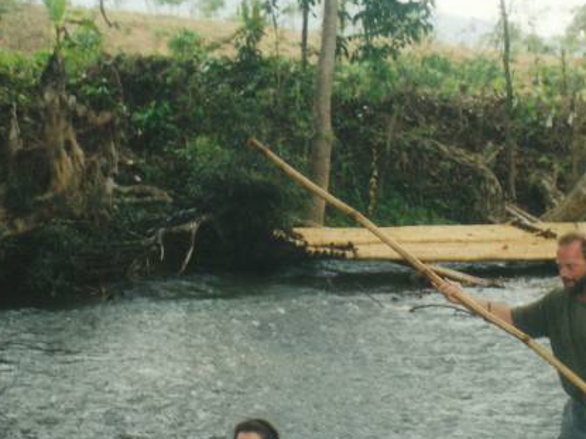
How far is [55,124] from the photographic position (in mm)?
12305

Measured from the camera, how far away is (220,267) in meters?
13.9

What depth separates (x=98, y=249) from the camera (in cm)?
1224

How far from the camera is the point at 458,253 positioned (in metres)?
13.9

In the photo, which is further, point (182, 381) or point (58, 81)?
point (58, 81)

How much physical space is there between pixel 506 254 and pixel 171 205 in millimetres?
4475

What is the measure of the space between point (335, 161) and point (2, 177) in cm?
681

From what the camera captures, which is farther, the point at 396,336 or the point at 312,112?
the point at 312,112

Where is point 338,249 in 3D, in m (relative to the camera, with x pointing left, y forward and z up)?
(-0.56, 13.14, -0.37)

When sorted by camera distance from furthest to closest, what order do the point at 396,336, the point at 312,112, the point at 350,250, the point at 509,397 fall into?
the point at 312,112
the point at 350,250
the point at 396,336
the point at 509,397

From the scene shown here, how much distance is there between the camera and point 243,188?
42.8ft

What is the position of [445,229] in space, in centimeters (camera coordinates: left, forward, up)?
(-208, 1452, -14)

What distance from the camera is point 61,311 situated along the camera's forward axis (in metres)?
11.1

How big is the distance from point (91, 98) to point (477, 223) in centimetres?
648

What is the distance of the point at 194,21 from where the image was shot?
2933cm

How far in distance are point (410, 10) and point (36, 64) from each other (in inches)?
234

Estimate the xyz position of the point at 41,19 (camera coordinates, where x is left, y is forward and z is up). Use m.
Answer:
(5.77, 25.16, 4.59)

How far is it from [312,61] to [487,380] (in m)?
12.3

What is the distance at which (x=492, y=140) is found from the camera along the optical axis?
19.5 meters

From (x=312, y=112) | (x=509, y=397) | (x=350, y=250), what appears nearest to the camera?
(x=509, y=397)

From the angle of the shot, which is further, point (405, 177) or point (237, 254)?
point (405, 177)

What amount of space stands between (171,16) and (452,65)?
11.4 metres

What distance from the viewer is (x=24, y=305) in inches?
444
